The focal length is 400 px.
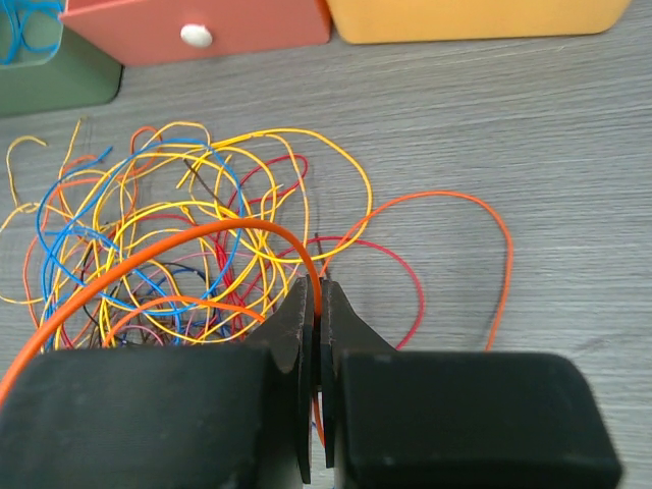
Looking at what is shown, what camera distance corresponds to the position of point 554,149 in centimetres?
23.9

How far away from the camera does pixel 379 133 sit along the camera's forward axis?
27.0 cm

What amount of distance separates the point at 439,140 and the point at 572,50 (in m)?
0.10

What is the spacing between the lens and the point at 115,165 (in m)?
0.31

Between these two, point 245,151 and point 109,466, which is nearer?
point 109,466

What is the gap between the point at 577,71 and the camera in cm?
24.5

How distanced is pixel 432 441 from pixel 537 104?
0.27 meters

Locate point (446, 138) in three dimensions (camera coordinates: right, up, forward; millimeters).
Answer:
(77, 69, 257)

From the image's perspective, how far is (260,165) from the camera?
0.27 metres

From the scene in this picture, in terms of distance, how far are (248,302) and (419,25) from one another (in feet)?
0.70

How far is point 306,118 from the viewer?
286 millimetres

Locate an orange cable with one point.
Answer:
(205, 227)

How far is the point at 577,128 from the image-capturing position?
238mm

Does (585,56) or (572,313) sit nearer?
(572,313)

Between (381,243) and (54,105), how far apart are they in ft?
1.01

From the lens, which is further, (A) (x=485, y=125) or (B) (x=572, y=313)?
(A) (x=485, y=125)

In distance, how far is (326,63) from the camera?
0.953 ft

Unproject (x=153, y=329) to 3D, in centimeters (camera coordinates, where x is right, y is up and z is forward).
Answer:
(-12.1, -6.0, 27.6)
